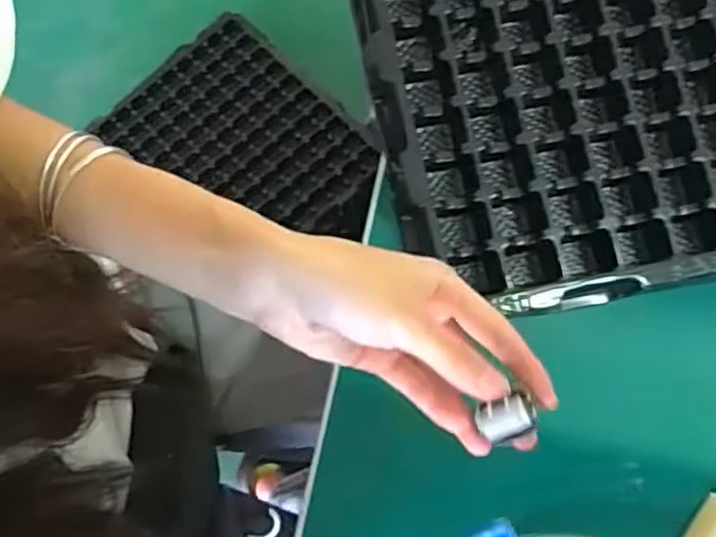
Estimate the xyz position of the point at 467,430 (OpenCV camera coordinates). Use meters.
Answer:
(0.049, 0.074, 0.316)

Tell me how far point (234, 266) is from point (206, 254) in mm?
19

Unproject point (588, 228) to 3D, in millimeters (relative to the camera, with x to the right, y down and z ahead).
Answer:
(148, -27, 446)

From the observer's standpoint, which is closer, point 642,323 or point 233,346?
point 642,323

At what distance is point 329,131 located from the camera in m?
1.02

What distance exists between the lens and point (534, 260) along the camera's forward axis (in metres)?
0.45

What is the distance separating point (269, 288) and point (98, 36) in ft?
3.63

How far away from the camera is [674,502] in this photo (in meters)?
0.45

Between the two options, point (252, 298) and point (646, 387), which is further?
point (646, 387)

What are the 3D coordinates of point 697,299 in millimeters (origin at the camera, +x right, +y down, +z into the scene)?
(232, 20, 479)

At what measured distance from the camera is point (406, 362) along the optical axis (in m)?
0.33

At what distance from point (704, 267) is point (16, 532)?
454 millimetres

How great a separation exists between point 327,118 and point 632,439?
70.5cm

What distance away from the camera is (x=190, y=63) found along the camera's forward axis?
109.7cm

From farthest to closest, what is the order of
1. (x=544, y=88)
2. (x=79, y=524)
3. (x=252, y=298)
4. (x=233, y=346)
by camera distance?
(x=233, y=346) → (x=544, y=88) → (x=79, y=524) → (x=252, y=298)

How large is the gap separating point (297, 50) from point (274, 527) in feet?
2.97

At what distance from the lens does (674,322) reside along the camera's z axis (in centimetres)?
47.8

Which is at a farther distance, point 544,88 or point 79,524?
point 544,88

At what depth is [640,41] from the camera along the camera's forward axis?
472 mm

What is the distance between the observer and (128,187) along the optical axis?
32.7cm

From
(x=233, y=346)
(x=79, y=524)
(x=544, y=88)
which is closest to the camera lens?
(x=79, y=524)

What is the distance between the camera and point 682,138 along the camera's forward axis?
467 millimetres

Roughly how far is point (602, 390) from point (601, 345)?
0.03 m
